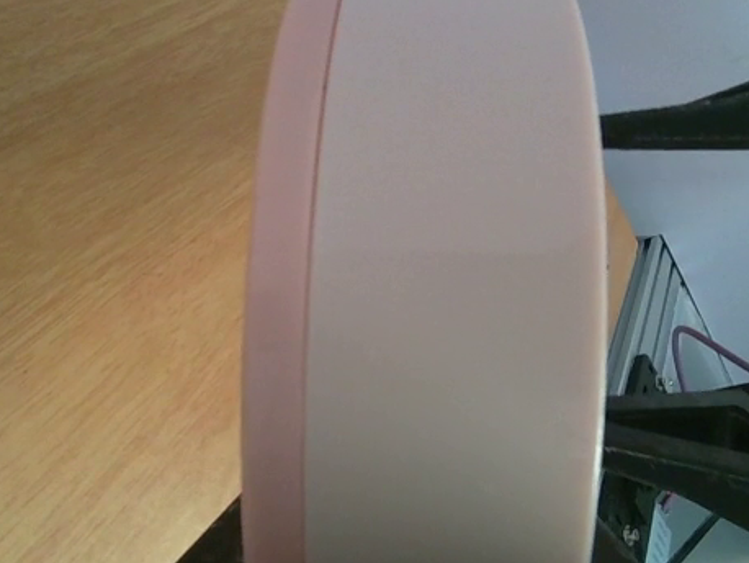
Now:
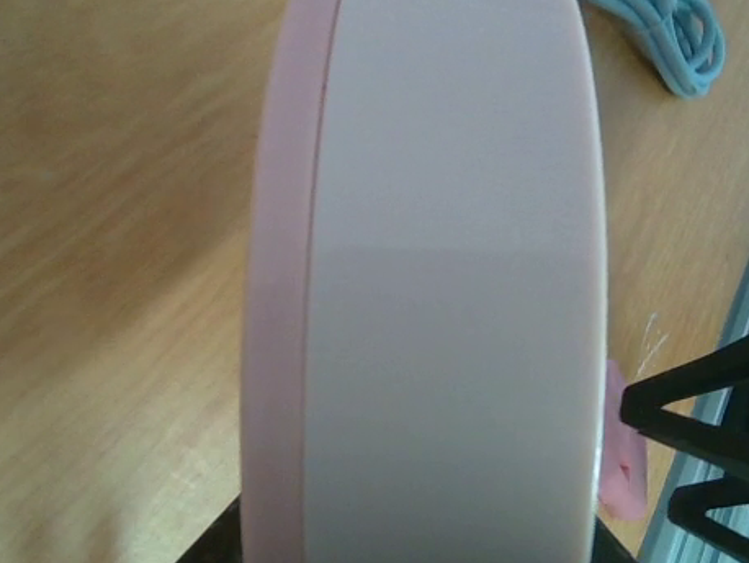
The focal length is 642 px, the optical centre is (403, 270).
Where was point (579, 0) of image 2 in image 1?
hidden
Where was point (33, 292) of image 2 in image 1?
out of view
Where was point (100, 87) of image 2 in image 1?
[33, 246]
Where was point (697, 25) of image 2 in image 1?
hidden
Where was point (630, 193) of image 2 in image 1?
hidden
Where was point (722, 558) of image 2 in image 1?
out of view
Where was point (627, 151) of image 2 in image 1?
hidden
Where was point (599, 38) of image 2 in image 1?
hidden
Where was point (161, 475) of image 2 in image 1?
[75, 518]
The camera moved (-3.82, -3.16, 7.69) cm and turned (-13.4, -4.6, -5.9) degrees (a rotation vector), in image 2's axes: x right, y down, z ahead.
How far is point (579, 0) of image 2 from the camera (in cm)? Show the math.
In image 1: hidden, so can't triangulate
Depth by eye ≈ 31.5 cm
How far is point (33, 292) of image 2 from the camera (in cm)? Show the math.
In image 1: out of view, so can't triangulate
Depth by eye ≈ 14.2 cm
